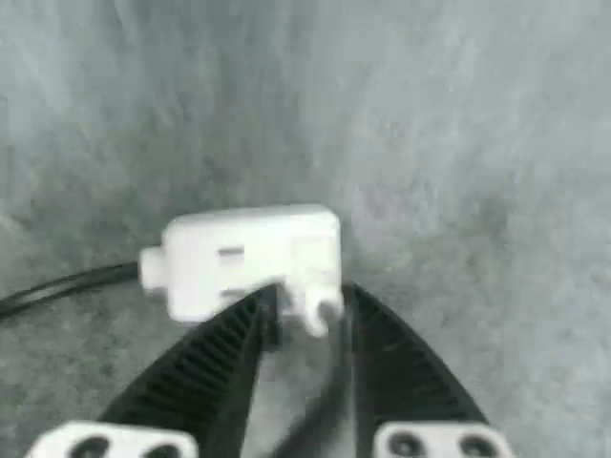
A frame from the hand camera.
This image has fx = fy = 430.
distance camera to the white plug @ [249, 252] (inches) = 4.9
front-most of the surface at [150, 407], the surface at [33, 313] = surface at [150, 407]
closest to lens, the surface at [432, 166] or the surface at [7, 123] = surface at [7, 123]
